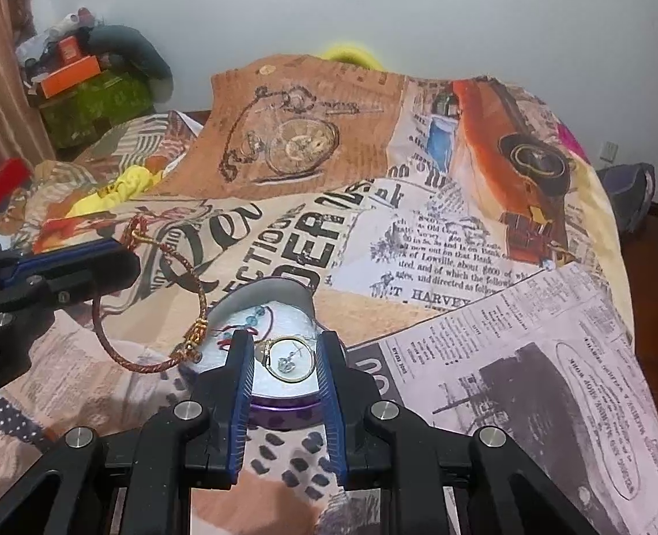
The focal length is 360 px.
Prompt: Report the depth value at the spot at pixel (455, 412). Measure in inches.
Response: That's 7.8in.

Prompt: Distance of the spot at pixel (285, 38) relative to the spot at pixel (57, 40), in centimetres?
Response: Straight line: 103.6cm.

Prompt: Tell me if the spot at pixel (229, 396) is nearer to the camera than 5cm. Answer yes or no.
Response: no

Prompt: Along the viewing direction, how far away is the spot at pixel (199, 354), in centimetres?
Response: Somewhere near 20.1cm.

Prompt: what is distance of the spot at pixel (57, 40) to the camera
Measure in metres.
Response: About 0.979m.

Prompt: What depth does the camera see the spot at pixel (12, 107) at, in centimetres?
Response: 109.9cm or so.

